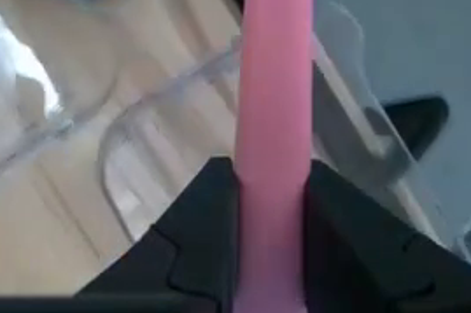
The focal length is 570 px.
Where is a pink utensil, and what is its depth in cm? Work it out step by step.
Pixel: (275, 32)
Opposite edges: (241, 82), (311, 84)
Size in the image = sqrt((311 - 241)^2 + (84 - 82)^2) = 70 px
Physical size ≈ 1.2 cm
Distance from the camera = focal length * physical size / size in the image = 570 * 1.2 / 70 = 9.8 cm
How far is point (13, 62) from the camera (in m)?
0.352
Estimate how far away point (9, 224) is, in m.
0.335
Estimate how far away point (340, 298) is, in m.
0.072
